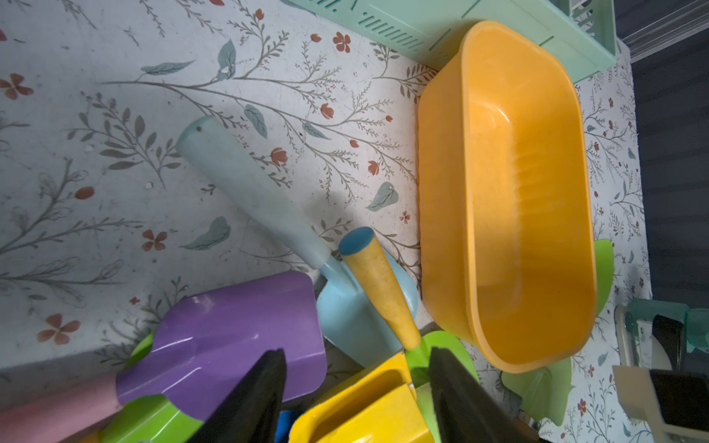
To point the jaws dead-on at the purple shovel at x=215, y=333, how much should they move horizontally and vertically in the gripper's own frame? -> left: 7.4 centimeters; down: 2.2 centimeters
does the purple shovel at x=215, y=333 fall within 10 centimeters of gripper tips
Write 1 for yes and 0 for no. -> 1
